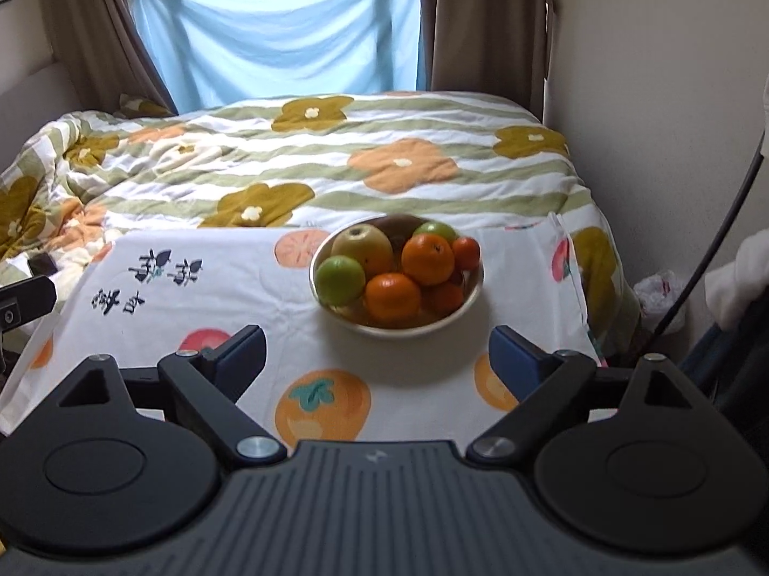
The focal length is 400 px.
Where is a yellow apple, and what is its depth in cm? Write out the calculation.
Position in the image: (364, 244)
Edges: (340, 233), (393, 264)
Size in pixels = sqrt((393 - 340)^2 + (264 - 233)^2) = 61 px
Actual size ≈ 7.0 cm
Distance from the camera = focal length * actual size / size in pixels = 400 * 7.0 / 61 = 45.9 cm
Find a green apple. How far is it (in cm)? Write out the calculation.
Position in the image: (340, 278)
Edges: (335, 255), (343, 306)
Size in pixels = sqrt((343 - 335)^2 + (306 - 255)^2) = 52 px
Actual size ≈ 5.3 cm
Distance from the camera = focal length * actual size / size in pixels = 400 * 5.3 / 52 = 40.8 cm
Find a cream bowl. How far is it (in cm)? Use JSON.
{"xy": [397, 328], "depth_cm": 41.0}
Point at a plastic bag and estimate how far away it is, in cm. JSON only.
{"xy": [661, 293], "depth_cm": 74.8}
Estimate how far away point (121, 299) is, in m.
0.477
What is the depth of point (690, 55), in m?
0.602
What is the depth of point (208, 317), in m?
0.455
